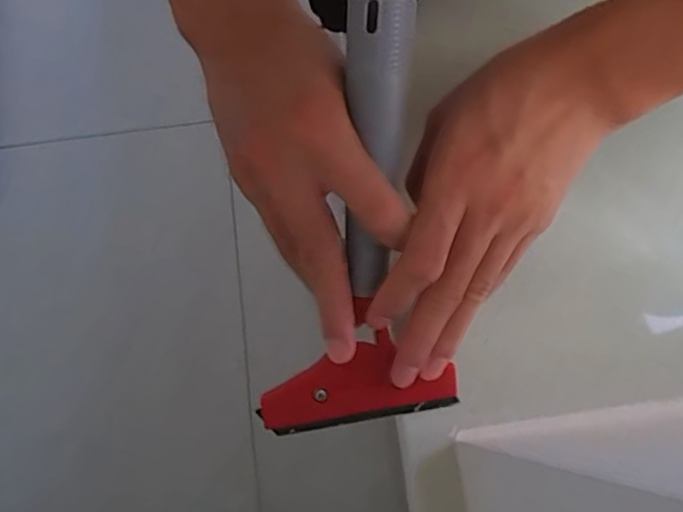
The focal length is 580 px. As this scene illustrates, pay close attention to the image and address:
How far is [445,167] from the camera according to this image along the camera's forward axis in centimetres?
24.9

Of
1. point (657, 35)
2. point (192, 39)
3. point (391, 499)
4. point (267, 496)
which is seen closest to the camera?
point (657, 35)

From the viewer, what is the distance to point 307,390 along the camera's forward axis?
289mm

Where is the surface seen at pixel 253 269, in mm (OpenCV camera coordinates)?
(-154, 23, 1024)

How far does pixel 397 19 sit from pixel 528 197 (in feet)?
0.309

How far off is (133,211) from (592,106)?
1144 mm

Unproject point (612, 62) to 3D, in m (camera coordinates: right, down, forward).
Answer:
(0.119, -0.085, 0.247)

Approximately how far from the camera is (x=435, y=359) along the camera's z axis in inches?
11.15

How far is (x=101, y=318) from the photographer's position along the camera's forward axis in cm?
117.8

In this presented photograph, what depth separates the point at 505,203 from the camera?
9.79 inches

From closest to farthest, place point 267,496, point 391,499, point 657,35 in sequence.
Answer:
point 657,35
point 391,499
point 267,496

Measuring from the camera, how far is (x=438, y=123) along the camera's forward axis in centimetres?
27.1

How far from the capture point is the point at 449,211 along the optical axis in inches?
9.65

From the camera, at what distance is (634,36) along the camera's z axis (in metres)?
0.242

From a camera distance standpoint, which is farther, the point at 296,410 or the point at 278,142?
the point at 296,410

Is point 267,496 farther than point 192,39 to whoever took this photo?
Yes

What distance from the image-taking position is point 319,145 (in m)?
0.235

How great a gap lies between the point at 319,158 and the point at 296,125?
0.017 metres

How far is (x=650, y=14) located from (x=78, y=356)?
1149 millimetres

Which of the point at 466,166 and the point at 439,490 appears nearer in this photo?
the point at 466,166

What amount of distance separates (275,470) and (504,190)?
0.826 m

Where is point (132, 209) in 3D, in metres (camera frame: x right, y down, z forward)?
(-0.443, -0.100, 1.251)
